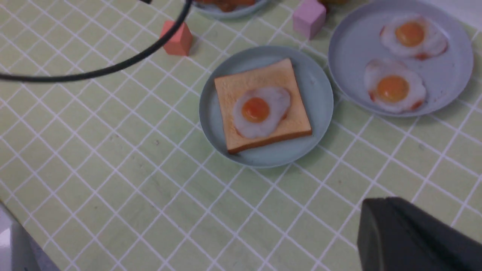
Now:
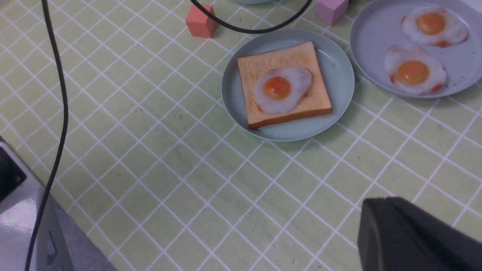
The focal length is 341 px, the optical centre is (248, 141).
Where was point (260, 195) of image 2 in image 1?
[242, 225]
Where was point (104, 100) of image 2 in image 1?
[78, 126]
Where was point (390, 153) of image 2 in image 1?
[371, 176]
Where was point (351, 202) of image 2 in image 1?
[333, 230]
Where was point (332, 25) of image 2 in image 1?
[310, 38]
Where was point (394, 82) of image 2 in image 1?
[373, 100]
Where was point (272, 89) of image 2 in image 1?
[250, 111]
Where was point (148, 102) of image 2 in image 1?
[124, 128]
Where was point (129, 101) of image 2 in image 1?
[104, 127]
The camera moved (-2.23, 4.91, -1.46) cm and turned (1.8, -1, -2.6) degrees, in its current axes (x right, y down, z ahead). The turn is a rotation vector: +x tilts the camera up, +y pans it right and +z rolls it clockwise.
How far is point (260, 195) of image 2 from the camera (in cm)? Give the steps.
Match in image 1: (242, 225)
Lens distortion: small
Corrected for the turn = (242, 225) rotated by (-1.8, 1, 2.6) degrees = (244, 236)
Shift in y = 236 - 195 = 41 px
Pixels from centre = 236 - 141 = 95 px
Depth = (focal length * move down - pixels from centre * move ahead) / shift = (341 * 4.91 - 95 * (-1.46)) / 41 = (1674.31 - (-138.7)) / 41 = 1813.01 / 41 = 44.2 cm
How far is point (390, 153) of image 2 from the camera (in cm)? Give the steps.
Match in image 1: (371, 176)
Lens distortion: small
Corrected for the turn = (371, 176) rotated by (-1.8, 1, 2.6) degrees = (376, 193)
Shift in y = 193 - 153 = 40 px
Pixels from centre = 193 - 141 = 52 px
Depth = (focal length * move down - pixels from centre * move ahead) / shift = (341 * 4.91 - 52 * (-1.46)) / 40 = (1674.31 - (-75.92)) / 40 = 1750.23 / 40 = 43.8 cm
